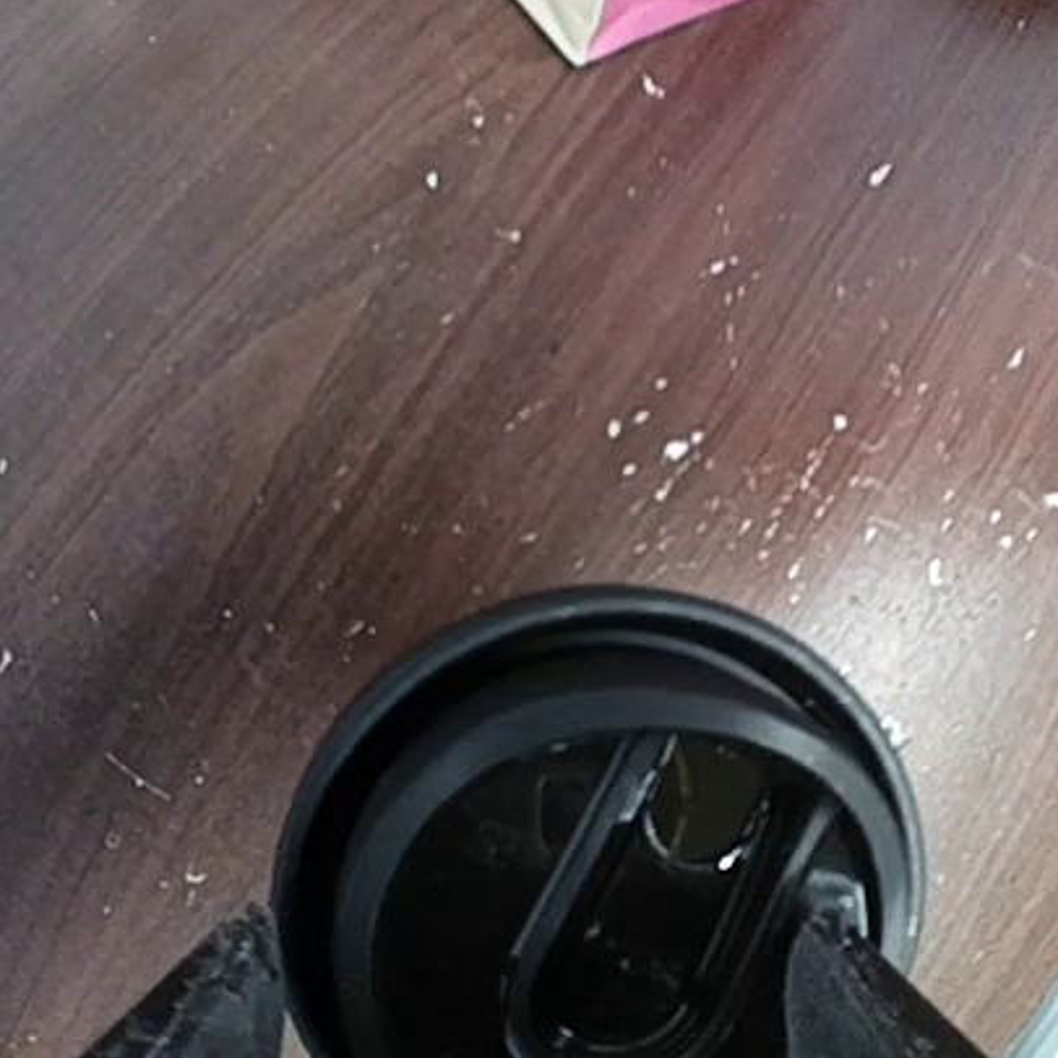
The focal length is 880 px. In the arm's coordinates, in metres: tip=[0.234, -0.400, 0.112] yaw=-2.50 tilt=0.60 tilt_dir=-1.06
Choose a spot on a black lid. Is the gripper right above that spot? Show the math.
Black lid: at (566, 832)
Spot straight below the gripper: (533, 968)
Offset right in the picture ≈ 0.004 m
Offset up in the picture ≈ 0.017 m
Picture right, in the arm's axes = (cos(yaw), sin(yaw)) = (cos(-2.50), sin(-2.50)) = (-0.801, -0.598)
Picture up, in the arm's axes = (-sin(yaw), cos(yaw)) = (0.598, -0.801)
Move = offset right · picture right + offset up · picture up = 0.004 · (-0.801, -0.598) + 0.017 · (0.598, -0.801) = (0.007, -0.016) m
Target = tip + move = (0.234, -0.400) + (0.007, -0.016) = (0.241, -0.416) m
Distance to move = √(0.007² + (-0.016)²) = 0.017 m
Lined up (within 0.02 m)? 0.017 < 0.02, so yes
